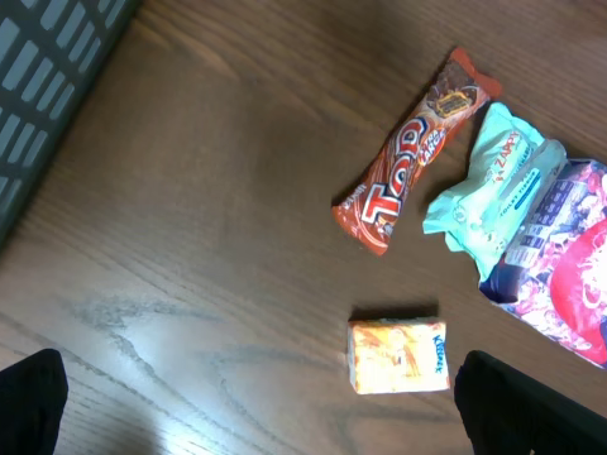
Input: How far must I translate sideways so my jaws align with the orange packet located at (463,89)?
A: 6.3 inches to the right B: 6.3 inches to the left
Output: A
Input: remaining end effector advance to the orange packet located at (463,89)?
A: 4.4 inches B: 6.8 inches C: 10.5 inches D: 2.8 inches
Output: C
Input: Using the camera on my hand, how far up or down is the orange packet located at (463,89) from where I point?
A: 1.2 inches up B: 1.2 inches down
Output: A
